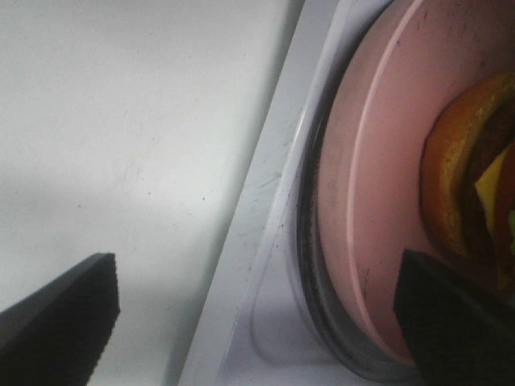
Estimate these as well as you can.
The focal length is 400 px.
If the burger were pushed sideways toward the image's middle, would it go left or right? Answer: Left.
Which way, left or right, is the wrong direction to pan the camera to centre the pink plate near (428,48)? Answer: Left.
